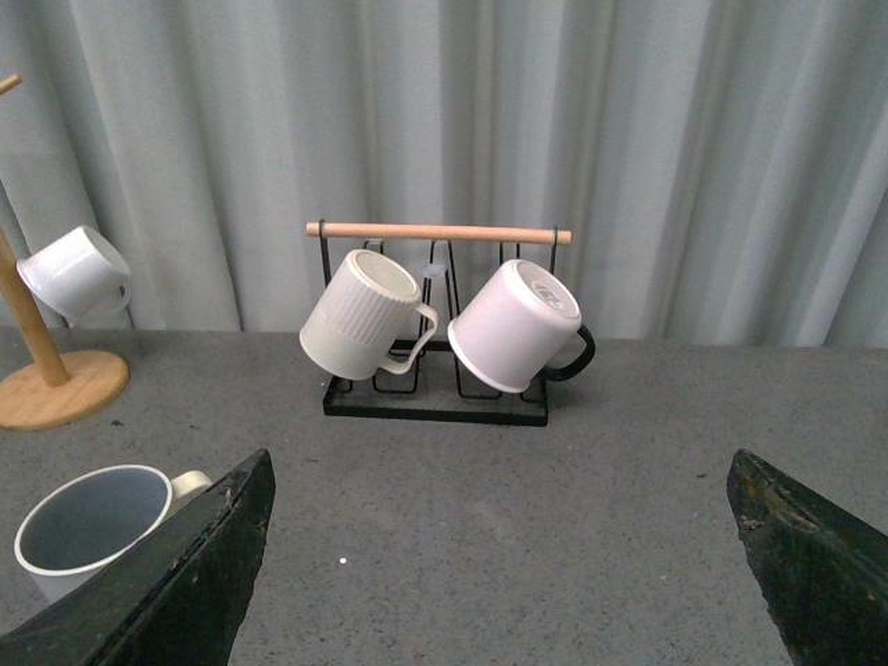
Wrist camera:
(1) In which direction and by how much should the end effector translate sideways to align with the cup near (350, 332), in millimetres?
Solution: 92mm left
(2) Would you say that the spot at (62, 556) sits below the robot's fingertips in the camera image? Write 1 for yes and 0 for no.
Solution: 1
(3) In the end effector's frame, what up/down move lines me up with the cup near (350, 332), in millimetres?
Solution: 167mm down
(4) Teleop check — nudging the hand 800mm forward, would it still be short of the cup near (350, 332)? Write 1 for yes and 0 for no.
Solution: 0
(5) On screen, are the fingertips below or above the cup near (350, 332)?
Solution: below
